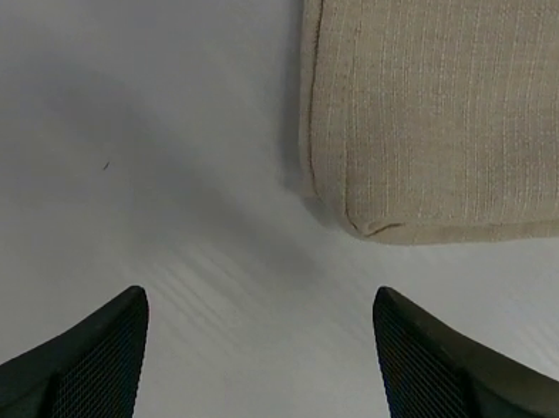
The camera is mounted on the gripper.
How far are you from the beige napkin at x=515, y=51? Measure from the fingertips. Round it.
~10 cm
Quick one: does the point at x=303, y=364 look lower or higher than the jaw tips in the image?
lower
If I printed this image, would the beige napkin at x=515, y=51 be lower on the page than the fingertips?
no
